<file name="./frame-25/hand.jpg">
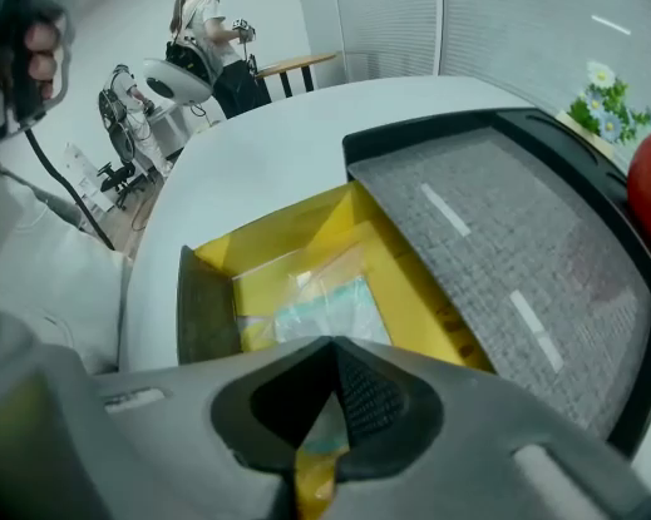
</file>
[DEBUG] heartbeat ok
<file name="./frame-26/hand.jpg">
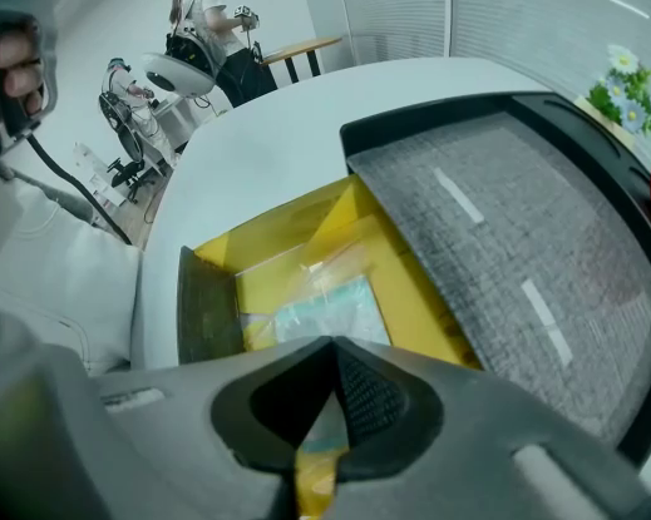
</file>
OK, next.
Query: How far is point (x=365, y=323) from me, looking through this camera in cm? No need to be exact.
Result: 11
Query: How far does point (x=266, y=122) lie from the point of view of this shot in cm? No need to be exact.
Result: 28
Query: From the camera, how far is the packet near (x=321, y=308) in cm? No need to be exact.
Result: 12
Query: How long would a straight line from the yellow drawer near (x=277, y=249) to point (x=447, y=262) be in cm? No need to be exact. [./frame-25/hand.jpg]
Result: 11
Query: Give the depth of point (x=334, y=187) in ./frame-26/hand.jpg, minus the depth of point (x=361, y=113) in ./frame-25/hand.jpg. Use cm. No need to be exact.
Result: -17
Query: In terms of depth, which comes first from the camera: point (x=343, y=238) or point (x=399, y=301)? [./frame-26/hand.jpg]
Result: point (x=399, y=301)
